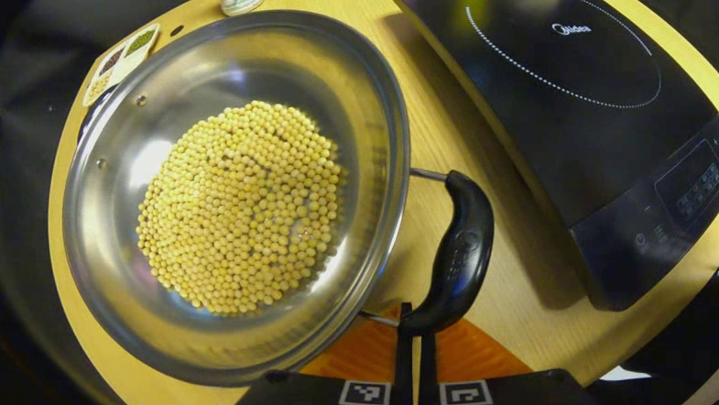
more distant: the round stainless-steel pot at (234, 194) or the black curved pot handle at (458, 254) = The round stainless-steel pot
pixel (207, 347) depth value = 14.5 cm
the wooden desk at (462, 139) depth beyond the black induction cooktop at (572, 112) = 5.5 cm
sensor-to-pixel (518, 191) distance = 17.9 cm
